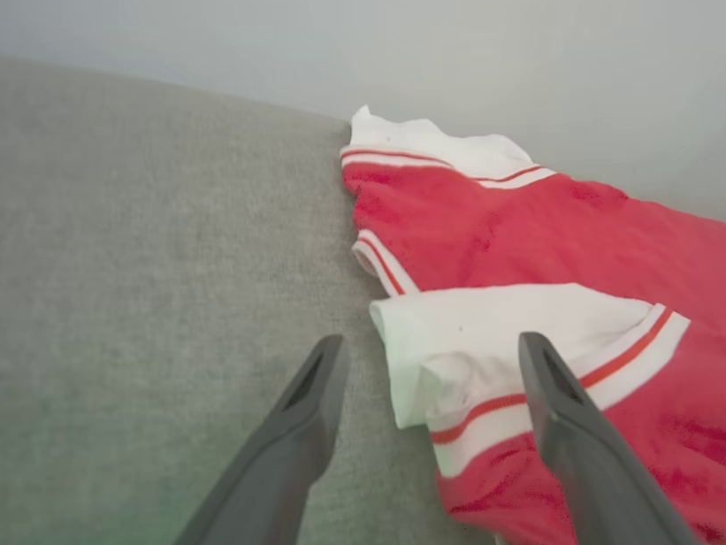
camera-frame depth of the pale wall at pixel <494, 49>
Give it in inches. around 15.5 inches
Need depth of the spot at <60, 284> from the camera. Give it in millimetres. around 157 millimetres
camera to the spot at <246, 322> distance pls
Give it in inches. around 6.2 inches
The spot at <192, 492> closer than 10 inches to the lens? yes
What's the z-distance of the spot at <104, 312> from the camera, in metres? around 0.153 metres
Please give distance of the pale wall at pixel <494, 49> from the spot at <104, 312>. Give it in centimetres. around 39.2 centimetres
